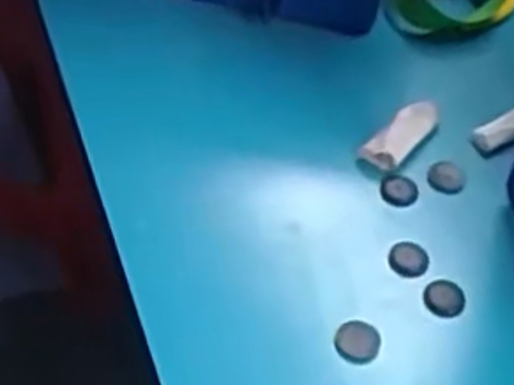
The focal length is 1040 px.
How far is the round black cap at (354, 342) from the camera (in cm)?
50.5
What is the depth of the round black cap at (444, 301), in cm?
53.1
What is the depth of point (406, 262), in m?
0.544
